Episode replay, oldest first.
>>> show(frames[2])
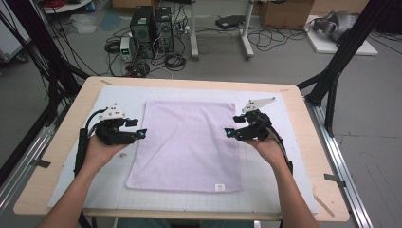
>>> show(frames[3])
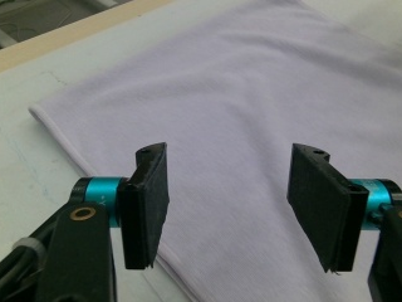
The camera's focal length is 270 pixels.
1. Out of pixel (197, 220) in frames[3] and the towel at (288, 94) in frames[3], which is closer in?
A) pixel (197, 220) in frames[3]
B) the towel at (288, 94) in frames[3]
A
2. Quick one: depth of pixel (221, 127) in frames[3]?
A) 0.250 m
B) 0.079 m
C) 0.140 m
A
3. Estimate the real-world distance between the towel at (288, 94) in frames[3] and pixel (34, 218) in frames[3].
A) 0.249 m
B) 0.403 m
A
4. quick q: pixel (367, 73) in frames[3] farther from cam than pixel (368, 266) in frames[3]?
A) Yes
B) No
A
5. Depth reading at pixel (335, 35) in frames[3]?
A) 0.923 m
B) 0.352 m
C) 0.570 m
B
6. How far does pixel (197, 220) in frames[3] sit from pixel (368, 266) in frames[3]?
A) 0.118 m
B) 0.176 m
A
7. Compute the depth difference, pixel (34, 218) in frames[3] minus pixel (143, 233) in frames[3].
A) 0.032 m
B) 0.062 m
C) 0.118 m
C
